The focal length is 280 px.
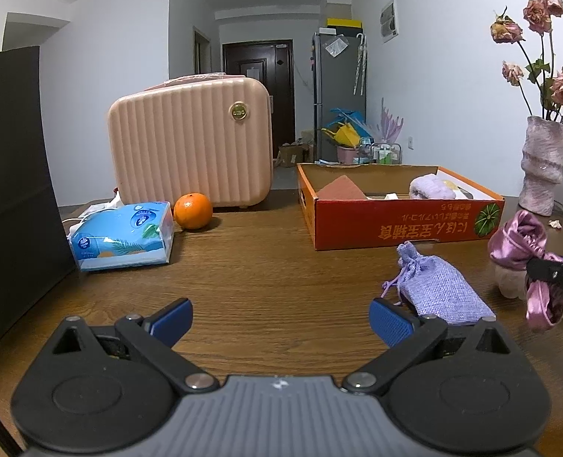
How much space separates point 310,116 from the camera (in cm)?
438.5

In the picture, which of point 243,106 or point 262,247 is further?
point 243,106

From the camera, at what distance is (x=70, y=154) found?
2.422 metres

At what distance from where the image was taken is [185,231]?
42.2 centimetres

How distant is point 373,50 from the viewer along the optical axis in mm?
2186

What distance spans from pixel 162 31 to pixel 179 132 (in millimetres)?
2497

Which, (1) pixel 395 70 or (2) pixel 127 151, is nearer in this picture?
(2) pixel 127 151

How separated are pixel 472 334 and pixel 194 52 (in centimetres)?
364.5

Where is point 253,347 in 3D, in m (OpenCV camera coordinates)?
(-0.023, 0.098, 0.213)

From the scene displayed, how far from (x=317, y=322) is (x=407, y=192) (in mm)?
431

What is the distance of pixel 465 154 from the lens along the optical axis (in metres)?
1.087

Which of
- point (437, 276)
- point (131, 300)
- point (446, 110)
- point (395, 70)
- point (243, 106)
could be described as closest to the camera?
point (437, 276)

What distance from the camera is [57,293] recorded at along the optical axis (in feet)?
0.867

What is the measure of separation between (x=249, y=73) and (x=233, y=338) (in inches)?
185.07

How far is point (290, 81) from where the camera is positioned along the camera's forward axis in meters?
4.129

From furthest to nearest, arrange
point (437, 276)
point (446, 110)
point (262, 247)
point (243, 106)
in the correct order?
point (446, 110)
point (243, 106)
point (262, 247)
point (437, 276)

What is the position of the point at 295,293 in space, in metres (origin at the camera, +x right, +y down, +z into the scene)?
(0.014, 0.066, 0.279)

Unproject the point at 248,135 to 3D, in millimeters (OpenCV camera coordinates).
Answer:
(-54, -152, 432)

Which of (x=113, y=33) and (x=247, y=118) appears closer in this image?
(x=247, y=118)

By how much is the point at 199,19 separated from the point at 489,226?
153.93 inches

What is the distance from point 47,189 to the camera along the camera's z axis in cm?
25.9

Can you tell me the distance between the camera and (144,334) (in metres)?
0.079

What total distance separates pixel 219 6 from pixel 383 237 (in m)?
4.575
